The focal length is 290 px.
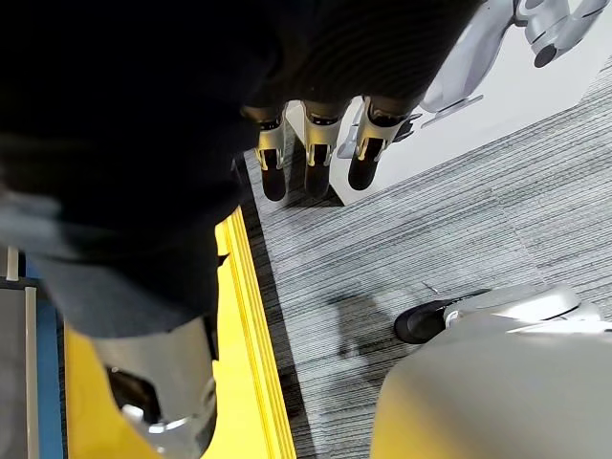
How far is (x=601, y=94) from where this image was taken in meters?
0.481

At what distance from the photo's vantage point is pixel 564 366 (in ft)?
0.385

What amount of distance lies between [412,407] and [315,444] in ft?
1.820

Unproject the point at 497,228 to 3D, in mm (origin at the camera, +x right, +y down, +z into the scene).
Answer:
(358, -23, 514)

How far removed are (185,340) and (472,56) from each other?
1.407 feet

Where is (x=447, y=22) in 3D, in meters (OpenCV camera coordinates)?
(0.033, -0.048, 0.062)

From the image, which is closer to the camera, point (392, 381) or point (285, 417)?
point (392, 381)

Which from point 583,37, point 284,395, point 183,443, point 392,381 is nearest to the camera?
point 183,443

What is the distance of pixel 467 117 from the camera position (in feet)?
1.487

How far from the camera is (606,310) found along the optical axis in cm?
43.4

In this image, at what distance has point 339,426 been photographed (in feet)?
1.851

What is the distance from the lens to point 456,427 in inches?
4.31

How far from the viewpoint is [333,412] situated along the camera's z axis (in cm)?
57.5

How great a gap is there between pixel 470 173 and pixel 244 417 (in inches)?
22.88

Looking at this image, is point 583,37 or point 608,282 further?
point 608,282

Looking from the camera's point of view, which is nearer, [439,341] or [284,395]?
[439,341]

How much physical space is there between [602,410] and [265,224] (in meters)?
0.658

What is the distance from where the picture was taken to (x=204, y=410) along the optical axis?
3.37 inches

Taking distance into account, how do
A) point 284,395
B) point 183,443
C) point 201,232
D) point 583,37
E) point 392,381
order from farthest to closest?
1. point 284,395
2. point 583,37
3. point 392,381
4. point 183,443
5. point 201,232

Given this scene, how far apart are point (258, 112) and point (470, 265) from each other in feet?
1.776

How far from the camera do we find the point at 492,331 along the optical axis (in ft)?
0.569

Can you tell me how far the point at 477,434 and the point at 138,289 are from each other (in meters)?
0.122

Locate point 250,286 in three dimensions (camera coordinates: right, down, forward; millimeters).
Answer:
(-82, 79, 506)
